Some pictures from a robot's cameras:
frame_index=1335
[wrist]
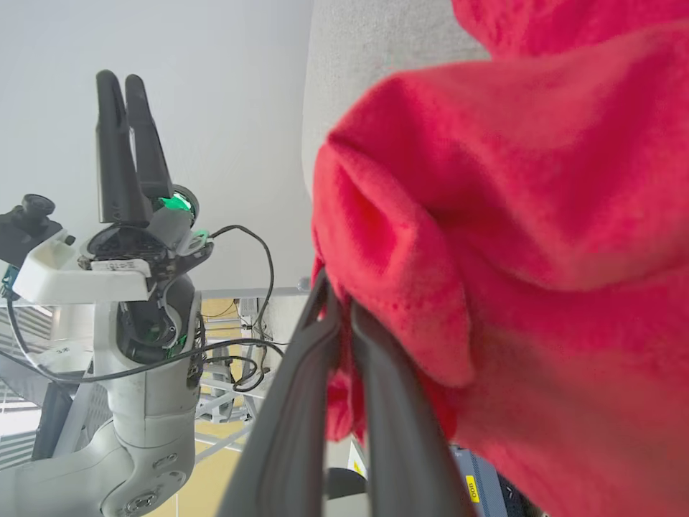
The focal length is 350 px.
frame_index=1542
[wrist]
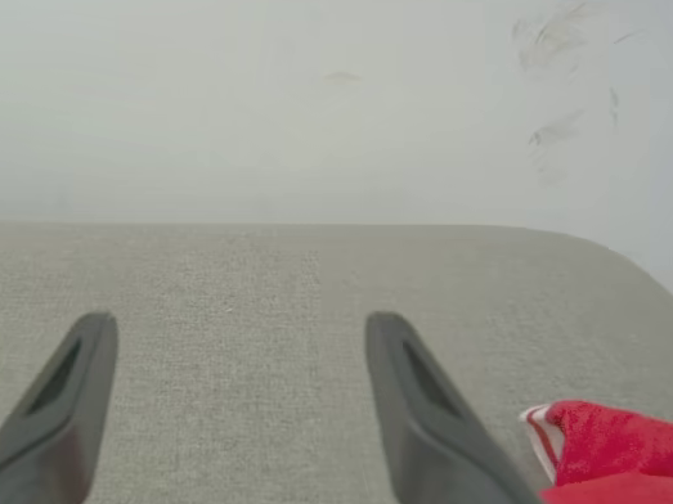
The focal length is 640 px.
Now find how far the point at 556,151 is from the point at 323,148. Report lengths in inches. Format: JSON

{"value_in": 8.9}

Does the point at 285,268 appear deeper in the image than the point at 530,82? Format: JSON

{"value": false}

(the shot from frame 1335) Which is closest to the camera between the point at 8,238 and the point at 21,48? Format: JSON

{"value": "point at 8,238"}

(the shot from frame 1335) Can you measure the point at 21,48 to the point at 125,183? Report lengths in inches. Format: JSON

{"value_in": 21.7}

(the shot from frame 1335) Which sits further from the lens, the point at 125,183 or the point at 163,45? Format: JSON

{"value": "point at 163,45"}

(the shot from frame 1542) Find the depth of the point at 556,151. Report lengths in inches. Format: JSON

{"value_in": 25.7}

